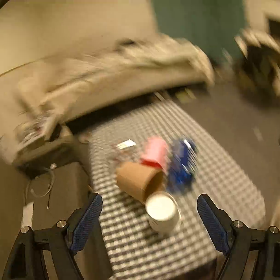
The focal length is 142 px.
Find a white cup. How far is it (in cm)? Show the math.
Location: (163, 212)
Edge pixels: (149, 217), (178, 208)
Size in the image = √((178 − 149)² + (217 − 208)²) = 30 px
Actual size ≈ 5.3 cm
Depth = focal length × actual size ÷ size in the image = 142 × 5.3 ÷ 30 = 25.1 cm
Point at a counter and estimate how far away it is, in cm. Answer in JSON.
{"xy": [223, 184], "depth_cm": 32.5}
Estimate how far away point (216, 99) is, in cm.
152.7
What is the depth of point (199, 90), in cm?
172.5
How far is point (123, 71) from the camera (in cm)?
121.5
